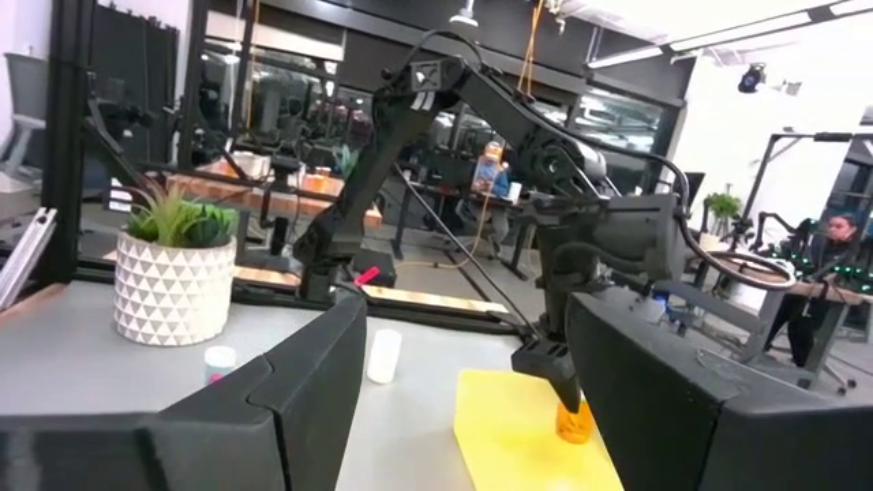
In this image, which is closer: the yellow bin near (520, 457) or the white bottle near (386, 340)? yellow bin
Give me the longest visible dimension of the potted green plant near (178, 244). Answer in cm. 18.1
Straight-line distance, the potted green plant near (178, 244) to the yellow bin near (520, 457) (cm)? 45.5
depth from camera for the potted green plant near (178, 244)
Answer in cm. 51.8
